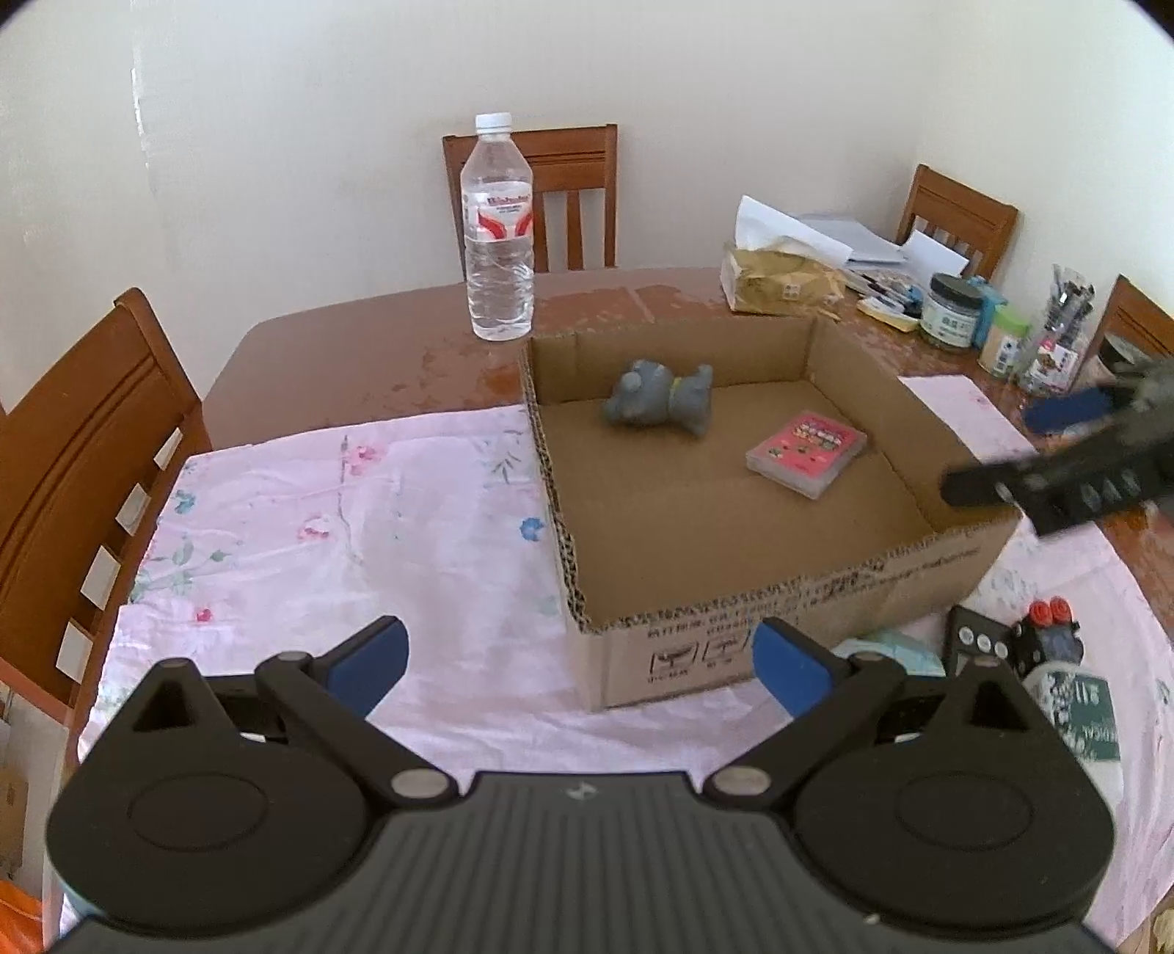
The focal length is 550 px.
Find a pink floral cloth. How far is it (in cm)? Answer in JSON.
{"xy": [283, 544], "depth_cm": 31.8}
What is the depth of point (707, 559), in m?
0.29
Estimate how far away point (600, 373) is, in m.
0.40
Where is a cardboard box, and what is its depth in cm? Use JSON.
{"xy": [679, 548], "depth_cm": 30.2}
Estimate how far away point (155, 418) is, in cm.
42.5
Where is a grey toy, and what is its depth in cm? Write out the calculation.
Pixel: (646, 395)
Edges: (613, 393), (710, 401)
Apparent size = √((710 - 613)² + (401 - 393)²) = 97 px
True size ≈ 6.6 cm
Depth = focal length · true size / apparent size = 550 · 6.6 / 97 = 37.4 cm
